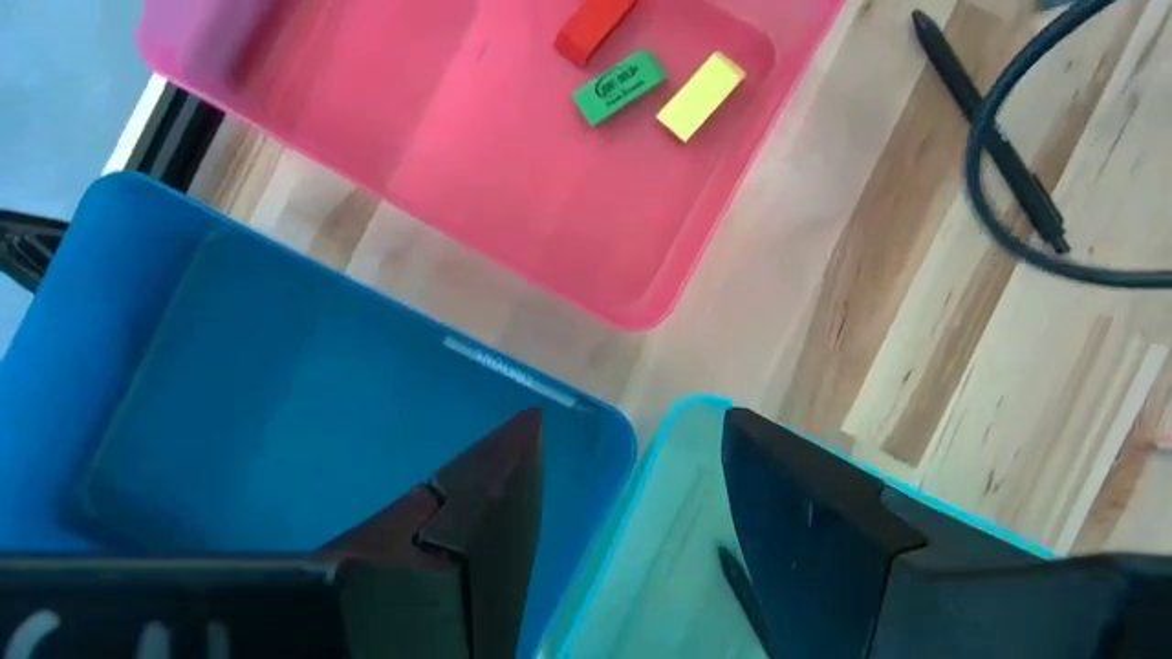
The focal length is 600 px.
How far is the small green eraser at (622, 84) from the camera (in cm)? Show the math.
Physical size ≈ 4.8 cm
Opposite edges: (580, 112), (659, 61)
Size in pixels = √((659 - 580)² + (112 - 61)²) = 94 px
Depth = focal length · physical size / size in pixels = 600 · 4.8 / 94 = 30.6 cm
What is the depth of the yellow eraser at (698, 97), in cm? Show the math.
Physical size ≈ 4.7 cm
Opposite edges: (670, 129), (731, 63)
Size in pixels = √((731 - 670)² + (129 - 63)²) = 90 px
Depth = focal length · physical size / size in pixels = 600 · 4.7 / 90 = 31.3 cm
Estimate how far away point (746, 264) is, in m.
0.308
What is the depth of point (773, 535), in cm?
8.5
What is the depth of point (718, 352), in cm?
30.8
